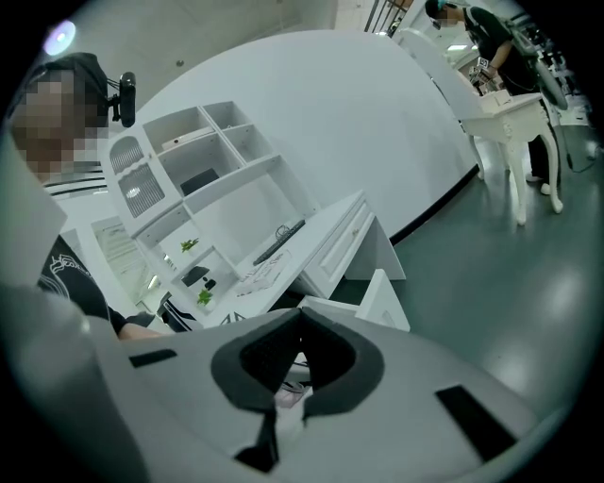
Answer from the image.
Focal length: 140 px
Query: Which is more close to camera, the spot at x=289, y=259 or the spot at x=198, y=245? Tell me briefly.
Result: The spot at x=289, y=259, it seems.
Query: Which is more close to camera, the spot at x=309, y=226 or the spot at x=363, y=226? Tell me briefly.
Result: The spot at x=363, y=226, it seems.
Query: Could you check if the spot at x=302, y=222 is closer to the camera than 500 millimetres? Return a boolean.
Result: False
